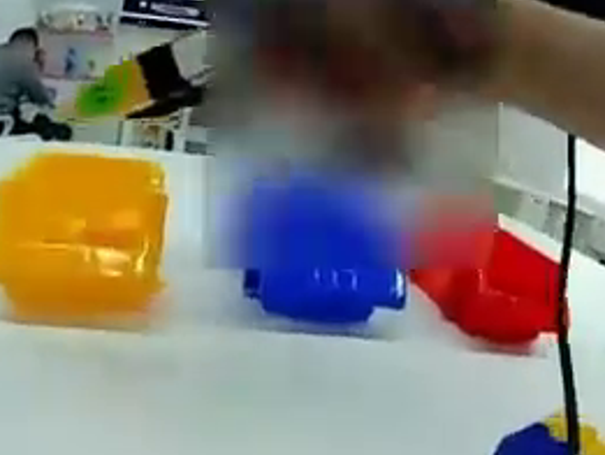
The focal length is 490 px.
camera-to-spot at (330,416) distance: 9.7 inches
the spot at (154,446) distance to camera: 7.5 inches
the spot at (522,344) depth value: 16.3 inches
